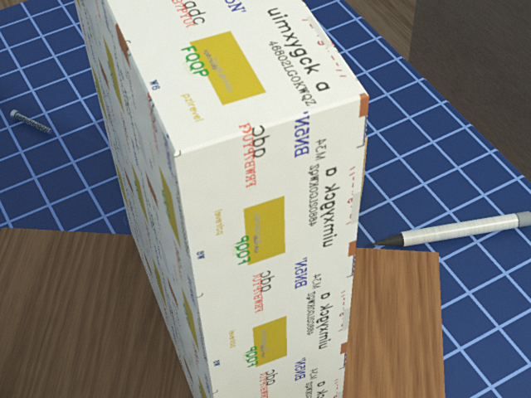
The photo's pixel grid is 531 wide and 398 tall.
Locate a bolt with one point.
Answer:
(29, 121)

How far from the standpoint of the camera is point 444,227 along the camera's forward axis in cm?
49.4

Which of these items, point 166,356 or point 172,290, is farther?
point 166,356

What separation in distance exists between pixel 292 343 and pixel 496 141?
2.004 ft

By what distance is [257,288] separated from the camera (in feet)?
0.940

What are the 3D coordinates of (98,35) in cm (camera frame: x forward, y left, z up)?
(32.1, 6.3, 6.1)

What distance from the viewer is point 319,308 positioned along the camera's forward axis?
31.2 cm

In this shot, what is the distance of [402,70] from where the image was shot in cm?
59.5

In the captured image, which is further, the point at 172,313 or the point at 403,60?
the point at 403,60

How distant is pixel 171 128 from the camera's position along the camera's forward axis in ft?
0.754

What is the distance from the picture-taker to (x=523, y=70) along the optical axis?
0.793 metres

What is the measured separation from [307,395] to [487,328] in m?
0.144

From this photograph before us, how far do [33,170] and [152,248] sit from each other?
184 millimetres

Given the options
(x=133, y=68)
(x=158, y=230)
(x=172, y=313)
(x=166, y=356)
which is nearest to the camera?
(x=133, y=68)

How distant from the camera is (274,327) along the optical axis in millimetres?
310

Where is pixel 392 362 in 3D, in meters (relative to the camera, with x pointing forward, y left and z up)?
(0.449, -0.066, -0.086)

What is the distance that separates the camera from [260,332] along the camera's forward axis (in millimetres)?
309

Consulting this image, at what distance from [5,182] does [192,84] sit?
33.2cm
